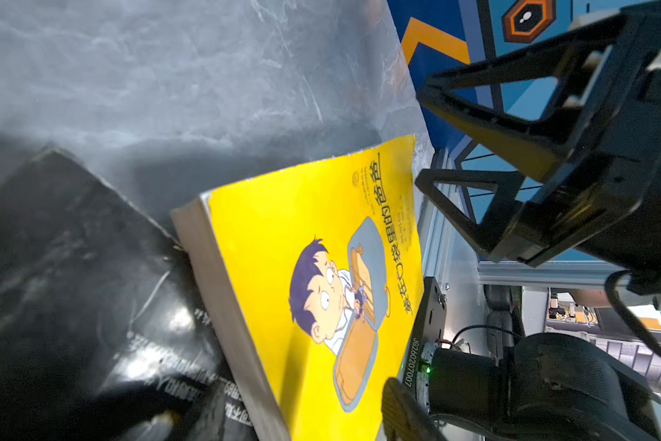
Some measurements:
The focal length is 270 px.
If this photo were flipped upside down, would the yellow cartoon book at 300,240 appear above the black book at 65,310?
No.

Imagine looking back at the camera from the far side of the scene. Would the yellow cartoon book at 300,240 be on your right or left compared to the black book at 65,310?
Left.

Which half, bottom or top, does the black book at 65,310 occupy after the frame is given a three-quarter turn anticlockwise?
Top.

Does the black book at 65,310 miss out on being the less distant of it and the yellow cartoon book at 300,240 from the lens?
No.

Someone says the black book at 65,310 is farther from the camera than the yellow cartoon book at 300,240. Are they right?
No.

